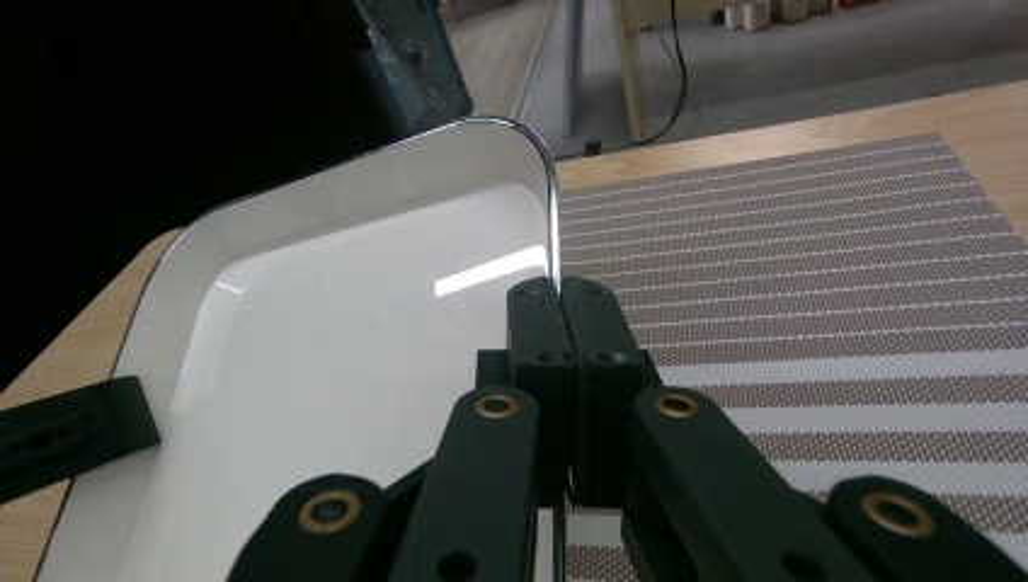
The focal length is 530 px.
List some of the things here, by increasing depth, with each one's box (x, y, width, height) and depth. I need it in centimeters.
1. white tray: [39, 119, 519, 463]; 17.3 cm
2. striped placemat: [560, 133, 468, 447]; 22.7 cm

